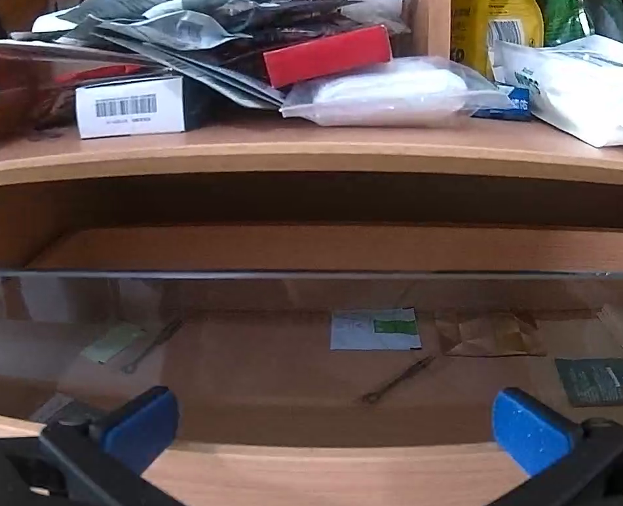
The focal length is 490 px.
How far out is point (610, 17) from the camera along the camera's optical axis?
0.386m

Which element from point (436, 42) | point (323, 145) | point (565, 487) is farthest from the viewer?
point (436, 42)

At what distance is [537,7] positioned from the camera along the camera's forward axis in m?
0.363

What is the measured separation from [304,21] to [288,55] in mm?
40

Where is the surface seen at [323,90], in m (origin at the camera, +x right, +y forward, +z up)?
(0.005, 0.231, 0.080)

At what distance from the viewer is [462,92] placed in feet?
0.751

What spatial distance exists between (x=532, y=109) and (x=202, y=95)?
0.217 meters

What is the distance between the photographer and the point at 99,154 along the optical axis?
22.0 cm

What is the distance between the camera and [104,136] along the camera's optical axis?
0.252m

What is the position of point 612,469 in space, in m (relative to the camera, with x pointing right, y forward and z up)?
(0.054, 0.069, -0.039)

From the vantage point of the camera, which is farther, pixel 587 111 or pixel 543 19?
pixel 543 19

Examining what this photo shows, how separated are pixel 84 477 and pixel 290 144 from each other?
17.1 cm

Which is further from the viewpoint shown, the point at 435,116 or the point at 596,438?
the point at 435,116

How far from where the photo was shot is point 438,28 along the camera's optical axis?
305mm

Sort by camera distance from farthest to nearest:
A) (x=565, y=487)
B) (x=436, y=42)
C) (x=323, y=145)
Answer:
(x=436, y=42) > (x=323, y=145) > (x=565, y=487)

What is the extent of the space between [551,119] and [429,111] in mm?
104

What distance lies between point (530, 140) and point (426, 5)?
5.37 inches

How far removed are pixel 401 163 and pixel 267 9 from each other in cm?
10.1

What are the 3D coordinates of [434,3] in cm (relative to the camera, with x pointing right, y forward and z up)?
(8.3, 29.8, 17.4)

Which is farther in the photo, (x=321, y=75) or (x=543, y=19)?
(x=543, y=19)

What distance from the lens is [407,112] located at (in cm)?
23.4

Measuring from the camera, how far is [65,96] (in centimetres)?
30.4

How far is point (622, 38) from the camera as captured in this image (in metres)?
0.384
